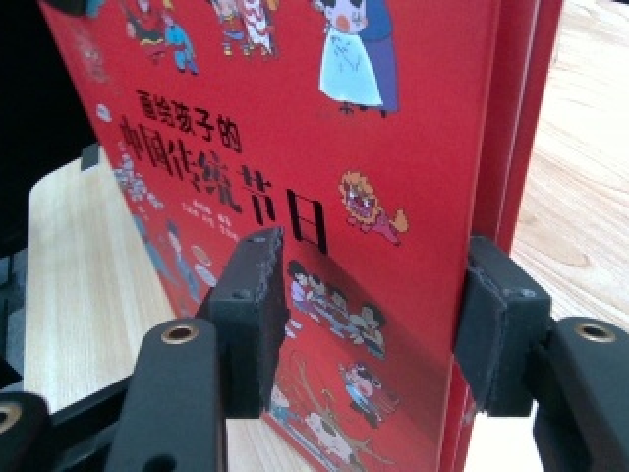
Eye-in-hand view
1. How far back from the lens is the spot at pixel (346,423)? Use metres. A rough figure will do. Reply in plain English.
The spot at pixel (346,423) is at a depth of 0.16m.
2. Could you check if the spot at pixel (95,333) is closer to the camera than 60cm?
yes
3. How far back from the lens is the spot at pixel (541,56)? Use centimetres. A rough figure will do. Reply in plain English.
In this image, the depth of the spot at pixel (541,56) is roughly 7cm.
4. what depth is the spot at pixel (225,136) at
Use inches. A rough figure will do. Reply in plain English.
The spot at pixel (225,136) lies at roughly 4in from the camera.
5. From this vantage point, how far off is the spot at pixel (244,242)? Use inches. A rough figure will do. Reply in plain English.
Seen from the camera, the spot at pixel (244,242) lies at a depth of 4in.
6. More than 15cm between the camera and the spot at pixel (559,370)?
no
